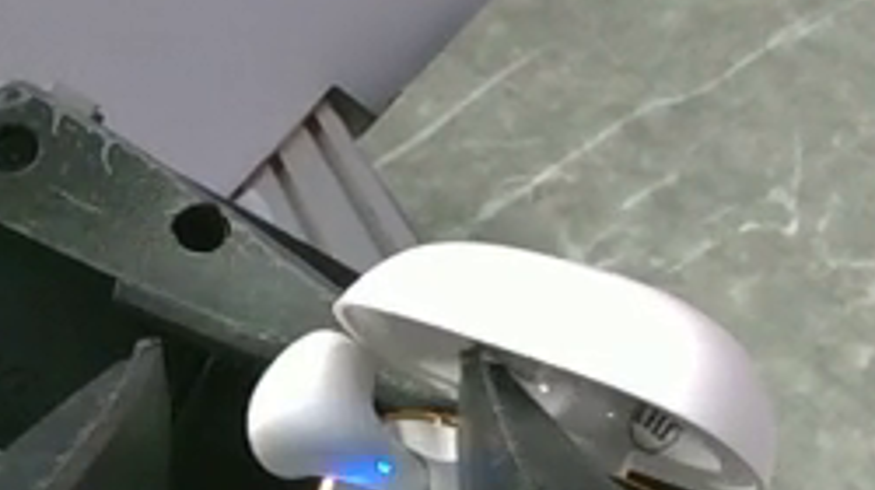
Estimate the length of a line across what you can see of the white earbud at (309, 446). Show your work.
Real size ≈ 1.5 cm
Opposite edges: (266, 469), (377, 411)
Size in pixels = √((377 - 266)² + (469 - 411)²) = 125 px
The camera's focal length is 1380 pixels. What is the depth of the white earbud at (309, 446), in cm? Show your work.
Distance from the camera = focal length · real size / size in pixels = 1380 · 1.5 / 125 = 16.6 cm
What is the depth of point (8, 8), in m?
0.69
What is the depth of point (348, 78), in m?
0.76
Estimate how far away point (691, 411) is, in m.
0.12
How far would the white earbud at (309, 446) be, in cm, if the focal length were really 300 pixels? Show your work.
Distance from the camera = focal length · real size / size in pixels = 300 · 1.5 / 125 = 3.6 cm
